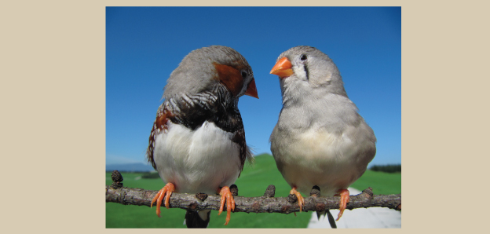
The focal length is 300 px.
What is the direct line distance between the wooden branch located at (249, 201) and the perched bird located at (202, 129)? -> Approximately 3.7 centimetres.
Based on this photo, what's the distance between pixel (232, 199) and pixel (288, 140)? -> Around 3.6 centimetres.
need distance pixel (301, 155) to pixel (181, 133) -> They're about 5.3 centimetres apart.
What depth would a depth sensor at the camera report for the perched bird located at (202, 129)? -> Somewhere near 12.7 centimetres.
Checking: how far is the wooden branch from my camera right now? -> Close to 12.7 centimetres.
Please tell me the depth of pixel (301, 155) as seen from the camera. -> Pixel (301, 155) sits about 13.0 centimetres away.
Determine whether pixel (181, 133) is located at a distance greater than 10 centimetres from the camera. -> Yes.
